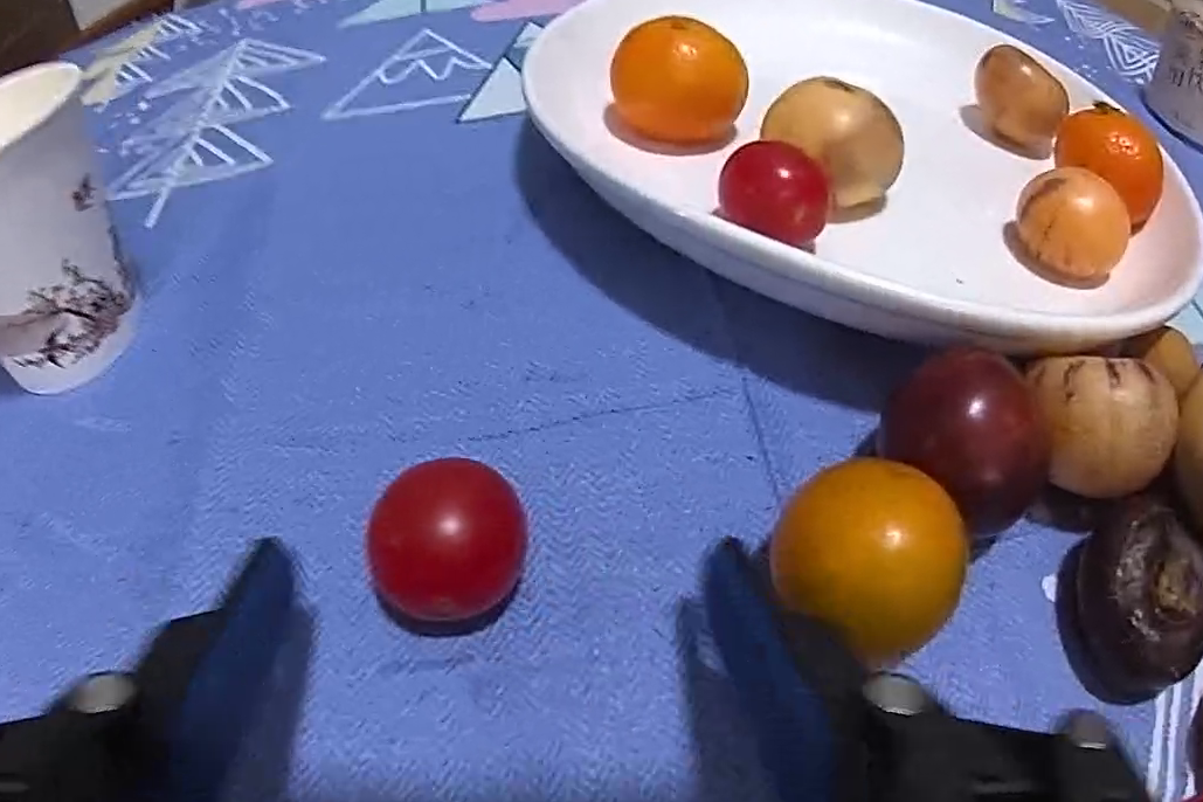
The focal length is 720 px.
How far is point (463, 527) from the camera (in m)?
0.120
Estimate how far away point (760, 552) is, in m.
0.139
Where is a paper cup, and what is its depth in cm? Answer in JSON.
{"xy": [11, 232], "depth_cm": 15.2}
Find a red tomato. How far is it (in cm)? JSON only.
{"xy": [446, 553], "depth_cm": 11.8}
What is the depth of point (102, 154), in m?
0.303
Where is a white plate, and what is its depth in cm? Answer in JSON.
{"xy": [917, 290], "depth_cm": 13.1}
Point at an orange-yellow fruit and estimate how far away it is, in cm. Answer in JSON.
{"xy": [870, 559], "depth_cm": 10.0}
